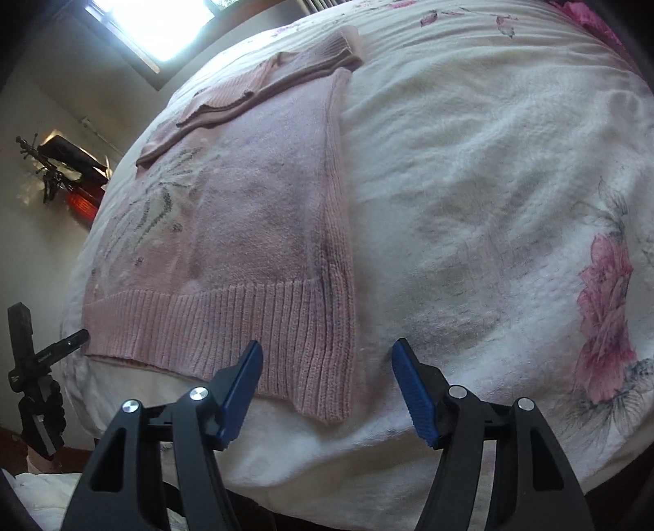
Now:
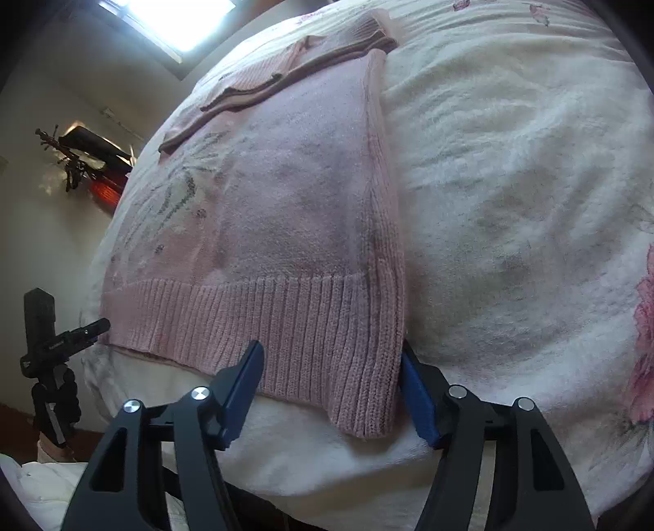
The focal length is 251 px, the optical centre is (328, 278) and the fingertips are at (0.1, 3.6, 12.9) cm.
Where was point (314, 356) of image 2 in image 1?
[280, 352]
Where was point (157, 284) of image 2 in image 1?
[137, 295]
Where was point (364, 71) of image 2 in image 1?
[328, 92]
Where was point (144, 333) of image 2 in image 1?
[127, 341]
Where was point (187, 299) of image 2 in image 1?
[166, 307]
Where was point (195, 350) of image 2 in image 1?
[174, 354]
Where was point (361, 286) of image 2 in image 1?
[317, 289]
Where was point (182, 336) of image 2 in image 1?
[163, 342]
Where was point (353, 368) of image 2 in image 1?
[314, 359]
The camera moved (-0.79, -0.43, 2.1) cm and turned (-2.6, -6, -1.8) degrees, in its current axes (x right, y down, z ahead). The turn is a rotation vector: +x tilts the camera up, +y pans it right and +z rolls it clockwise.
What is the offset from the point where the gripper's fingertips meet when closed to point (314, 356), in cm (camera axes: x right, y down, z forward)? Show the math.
In image 1: (280, 352)
Lens distortion: small
With the camera's turn undone = (280, 352) rotated by (2.6, 6, 1.8) degrees = (305, 338)
Disparity in y = 338 - 356 = -18 px
Pixels from centre = 338 - 278 = 60 px
Depth = (focal length * move down - pixels from centre * move ahead) / disparity = (251 * (-0.43) - 60 * 2.1) / (-18) = (-107.93 - 126) / (-18) = -233.93 / (-18) = 13.0 cm
Right of the camera: about -0.7 cm
Down from the camera: about 4.2 cm
From the fingertips = (right, down, depth) - fingertips = (-0.7, 4.2, 13.0) - (0.1, 3.6, 12.9) = (-0.8, 0.6, 0.1) cm
Would the fingertips close on that exact spot? yes
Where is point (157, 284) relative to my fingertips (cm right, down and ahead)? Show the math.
In image 1: (137, 295)
Lens distortion: too large to triangulate
Depth by eye: about 21.6 cm
Right of the camera: about -17.7 cm
Down from the camera: about 0.7 cm
From the fingertips = (right, down, depth) - fingertips = (-17.7, 0.7, 21.6) - (0.1, 3.6, 12.9) = (-17.8, -2.9, 8.7) cm
Would the fingertips close on that exact spot? no
